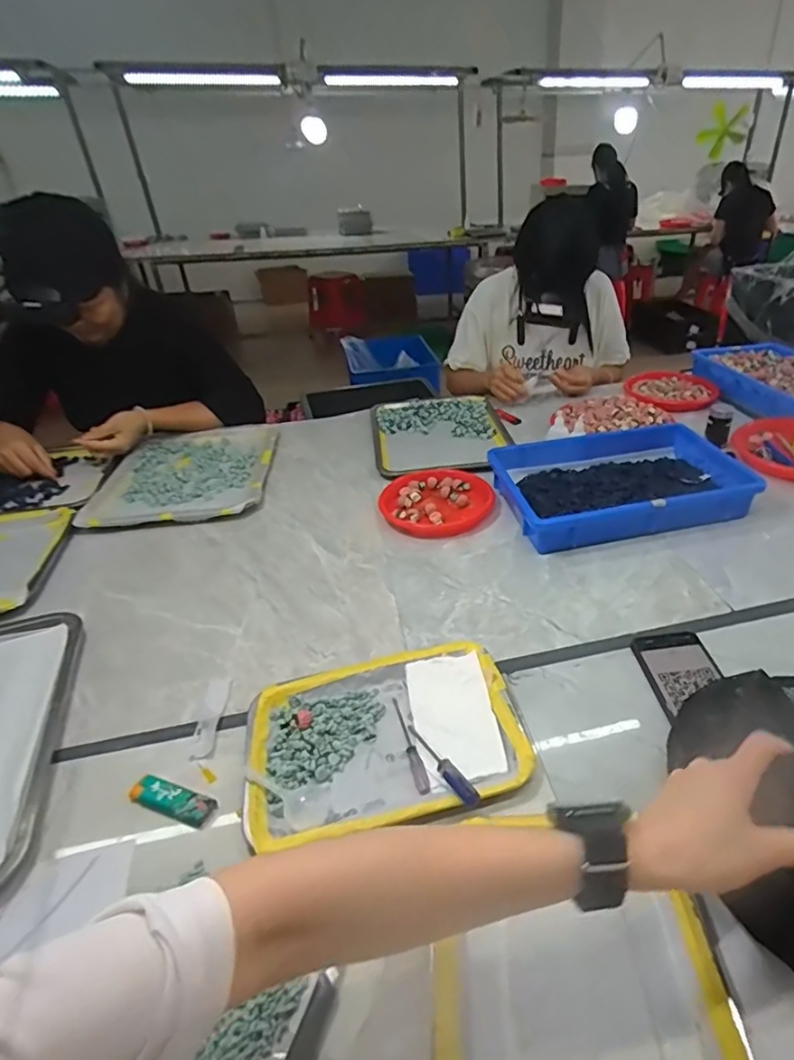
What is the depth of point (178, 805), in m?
0.51
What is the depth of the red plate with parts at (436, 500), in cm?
90.8
